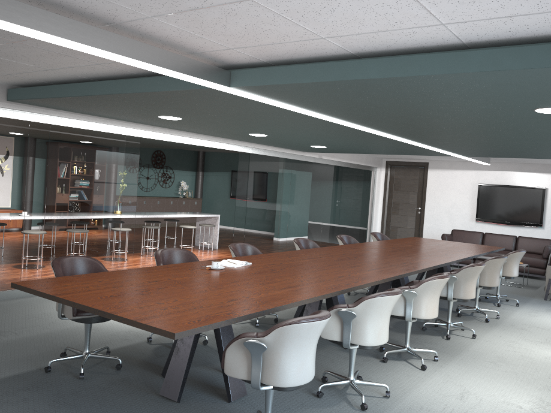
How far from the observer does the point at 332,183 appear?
36.3 feet

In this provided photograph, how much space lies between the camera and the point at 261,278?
3.88m

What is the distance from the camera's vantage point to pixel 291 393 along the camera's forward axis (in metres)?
3.60

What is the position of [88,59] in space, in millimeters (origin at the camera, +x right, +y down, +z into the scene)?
(-1338, -1051, 3783)

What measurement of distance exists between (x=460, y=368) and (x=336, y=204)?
277 inches

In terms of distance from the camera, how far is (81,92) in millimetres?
4546

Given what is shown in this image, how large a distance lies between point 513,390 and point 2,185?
502 centimetres

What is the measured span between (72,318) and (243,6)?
2.32 meters

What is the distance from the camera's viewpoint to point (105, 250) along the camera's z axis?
21.4 ft

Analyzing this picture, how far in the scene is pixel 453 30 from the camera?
254cm

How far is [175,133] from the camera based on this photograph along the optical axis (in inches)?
283

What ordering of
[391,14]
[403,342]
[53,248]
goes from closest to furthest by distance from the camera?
[391,14] → [403,342] → [53,248]

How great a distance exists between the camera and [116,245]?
21.8 ft

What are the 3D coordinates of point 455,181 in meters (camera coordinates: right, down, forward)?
(4.00, -0.55, 11.82)

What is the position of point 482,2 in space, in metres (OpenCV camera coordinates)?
(0.84, -0.83, 2.16)

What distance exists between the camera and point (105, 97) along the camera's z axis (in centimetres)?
451

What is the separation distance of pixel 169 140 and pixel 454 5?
5446mm

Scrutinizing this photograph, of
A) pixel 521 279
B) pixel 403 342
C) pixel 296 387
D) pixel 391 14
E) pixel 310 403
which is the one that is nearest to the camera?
pixel 391 14

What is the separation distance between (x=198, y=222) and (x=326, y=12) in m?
8.97

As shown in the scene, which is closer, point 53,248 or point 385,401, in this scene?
point 385,401

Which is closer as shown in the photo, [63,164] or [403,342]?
[403,342]

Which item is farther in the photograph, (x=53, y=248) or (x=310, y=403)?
(x=53, y=248)

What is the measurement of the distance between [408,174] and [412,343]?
26.1ft
